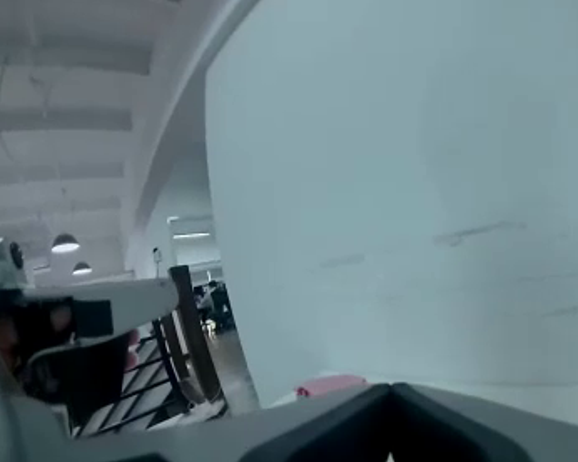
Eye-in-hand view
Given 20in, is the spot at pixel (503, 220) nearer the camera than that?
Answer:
yes
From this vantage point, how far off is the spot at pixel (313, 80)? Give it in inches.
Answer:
Close to 25.7in.
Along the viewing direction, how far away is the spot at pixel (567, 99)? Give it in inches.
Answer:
Around 8.0in.
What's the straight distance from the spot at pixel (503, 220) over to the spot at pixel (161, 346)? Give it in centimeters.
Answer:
They're about 234.9cm apart.
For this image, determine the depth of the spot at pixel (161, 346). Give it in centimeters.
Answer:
Close to 196.1cm.
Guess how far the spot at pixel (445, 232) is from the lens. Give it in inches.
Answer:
Somewhere near 15.0in.
